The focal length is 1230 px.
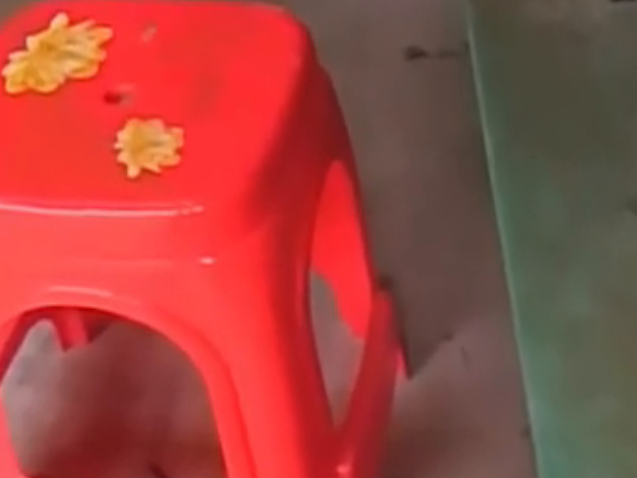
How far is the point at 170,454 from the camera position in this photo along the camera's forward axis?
1.333 metres

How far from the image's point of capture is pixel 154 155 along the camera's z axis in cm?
95.4

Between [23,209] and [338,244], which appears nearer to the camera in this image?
[23,209]

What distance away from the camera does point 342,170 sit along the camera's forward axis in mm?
1174

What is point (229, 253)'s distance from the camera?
0.983 m

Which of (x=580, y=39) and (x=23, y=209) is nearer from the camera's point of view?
(x=580, y=39)

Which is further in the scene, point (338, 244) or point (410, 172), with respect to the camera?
point (410, 172)

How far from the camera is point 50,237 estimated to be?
0.940 m

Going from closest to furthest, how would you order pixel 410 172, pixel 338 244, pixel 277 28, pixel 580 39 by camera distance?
pixel 580 39 < pixel 277 28 < pixel 338 244 < pixel 410 172

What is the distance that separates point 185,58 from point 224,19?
0.069 metres

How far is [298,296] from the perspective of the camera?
3.397ft

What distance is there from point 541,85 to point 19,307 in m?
0.478

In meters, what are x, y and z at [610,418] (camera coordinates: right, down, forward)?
(0.133, 0.082, 0.558)

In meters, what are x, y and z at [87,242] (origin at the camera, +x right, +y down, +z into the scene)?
(-0.171, 0.003, 0.933)

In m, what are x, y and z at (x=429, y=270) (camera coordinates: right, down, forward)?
(0.166, 0.047, 1.848)

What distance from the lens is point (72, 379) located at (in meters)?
1.448

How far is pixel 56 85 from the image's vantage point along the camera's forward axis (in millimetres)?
1050

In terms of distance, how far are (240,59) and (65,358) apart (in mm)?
600

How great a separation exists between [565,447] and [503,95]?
28.5 centimetres

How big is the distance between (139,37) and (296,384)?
32.4 centimetres

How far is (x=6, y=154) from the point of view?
3.266ft

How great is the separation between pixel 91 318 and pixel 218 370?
0.402 meters

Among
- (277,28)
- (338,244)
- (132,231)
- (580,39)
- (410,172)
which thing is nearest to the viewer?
(580,39)
